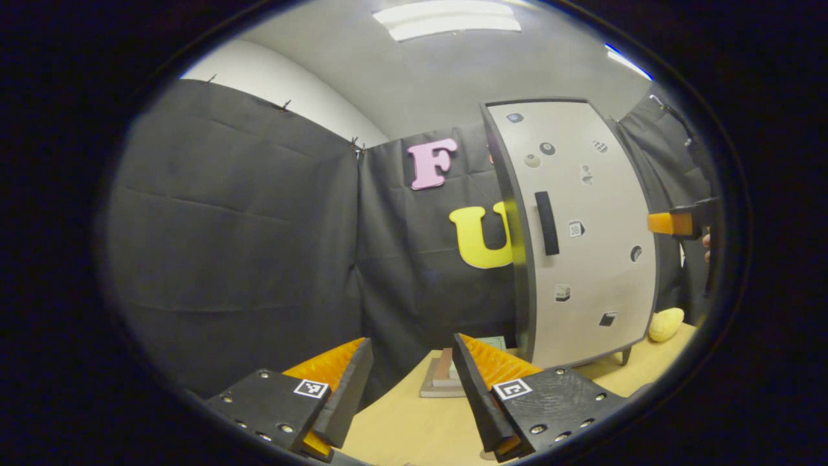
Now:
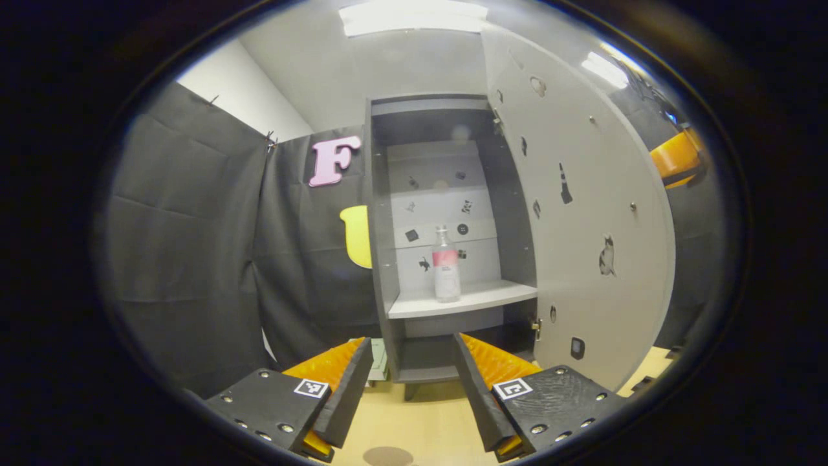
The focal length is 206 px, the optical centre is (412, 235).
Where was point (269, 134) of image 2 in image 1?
[354, 140]
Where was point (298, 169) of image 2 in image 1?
[397, 173]
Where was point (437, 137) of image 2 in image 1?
hidden
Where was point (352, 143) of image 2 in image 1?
[448, 146]
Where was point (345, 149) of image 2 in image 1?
[442, 152]
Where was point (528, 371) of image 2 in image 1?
on the gripper
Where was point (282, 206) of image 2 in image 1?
[385, 209]
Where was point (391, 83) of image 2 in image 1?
[456, 85]
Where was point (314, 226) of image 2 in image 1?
[423, 229]
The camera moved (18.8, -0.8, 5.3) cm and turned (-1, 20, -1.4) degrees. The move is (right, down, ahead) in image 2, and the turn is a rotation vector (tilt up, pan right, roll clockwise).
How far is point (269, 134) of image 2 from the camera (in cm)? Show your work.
Same point in image 1: (354, 140)
Lens distortion: too large to triangulate
Depth by eye ≈ 108.9 cm
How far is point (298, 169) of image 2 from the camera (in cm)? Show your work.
Same point in image 1: (397, 173)
Lens distortion: too large to triangulate
Depth by eye ≈ 103.8 cm
